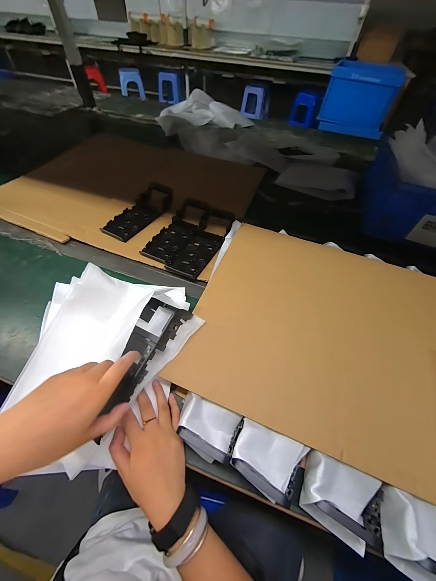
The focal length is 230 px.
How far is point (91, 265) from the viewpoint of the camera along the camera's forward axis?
0.36 metres

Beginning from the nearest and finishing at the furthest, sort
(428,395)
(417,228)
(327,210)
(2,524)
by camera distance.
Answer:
(428,395), (417,228), (327,210), (2,524)

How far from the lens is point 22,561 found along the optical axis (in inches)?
28.15

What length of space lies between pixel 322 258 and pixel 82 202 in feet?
2.10

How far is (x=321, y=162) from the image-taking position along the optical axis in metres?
0.84

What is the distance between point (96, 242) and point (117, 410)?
0.42 m

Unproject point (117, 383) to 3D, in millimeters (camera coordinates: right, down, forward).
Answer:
(-115, 107, 260)

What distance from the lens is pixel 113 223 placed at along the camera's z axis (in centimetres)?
58.5

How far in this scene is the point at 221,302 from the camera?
0.41 meters

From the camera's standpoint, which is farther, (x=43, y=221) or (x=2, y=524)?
(x=2, y=524)

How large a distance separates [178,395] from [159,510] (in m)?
0.13

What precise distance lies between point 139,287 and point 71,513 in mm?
906

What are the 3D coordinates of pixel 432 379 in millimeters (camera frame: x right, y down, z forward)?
(329, 137, 348)

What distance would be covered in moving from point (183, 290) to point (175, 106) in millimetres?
1006

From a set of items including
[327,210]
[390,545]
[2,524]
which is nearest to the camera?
[390,545]

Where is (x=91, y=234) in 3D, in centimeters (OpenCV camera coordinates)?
(-31.2, -13.9, 56.0)

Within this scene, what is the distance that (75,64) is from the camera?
1.04 metres

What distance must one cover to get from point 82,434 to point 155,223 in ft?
1.63

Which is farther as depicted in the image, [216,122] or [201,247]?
[216,122]

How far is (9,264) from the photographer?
513mm

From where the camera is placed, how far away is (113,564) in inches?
12.10

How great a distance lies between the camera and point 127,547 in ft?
1.07

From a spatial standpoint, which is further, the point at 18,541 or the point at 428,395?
the point at 18,541
